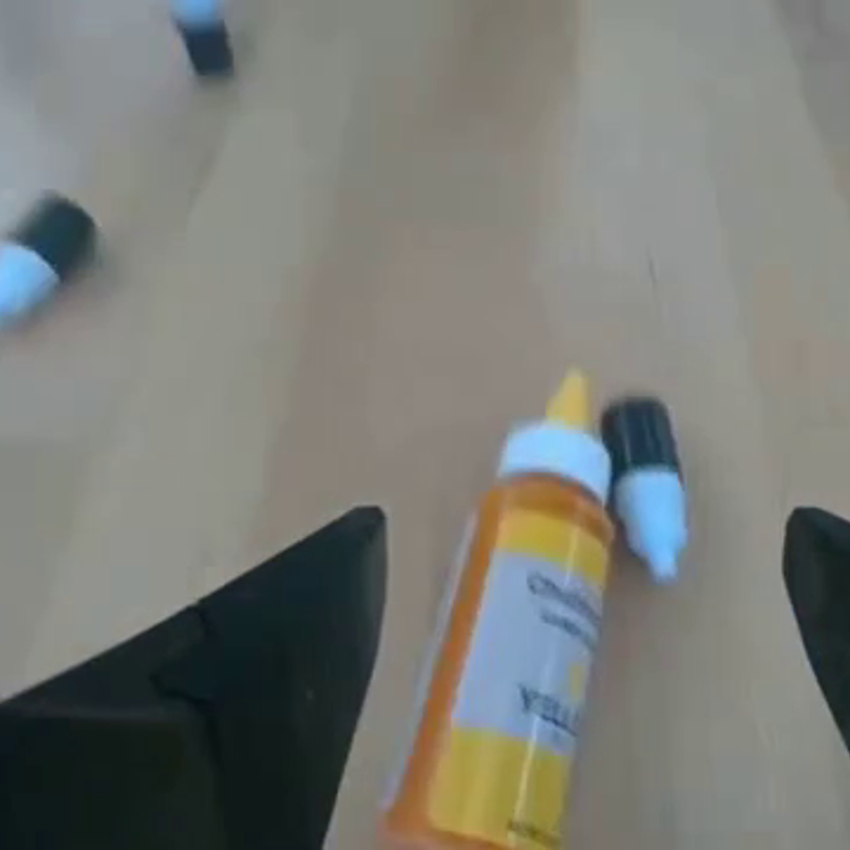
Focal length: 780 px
**How far do I need to slide sideways to line up with the small dark bottle located at (645, 482), in m?**
0.020 meters right

**How far ahead of the fingertips, in the direction they point, is the small dark bottle located at (645, 482), in m?**
Approx. 0.082 meters

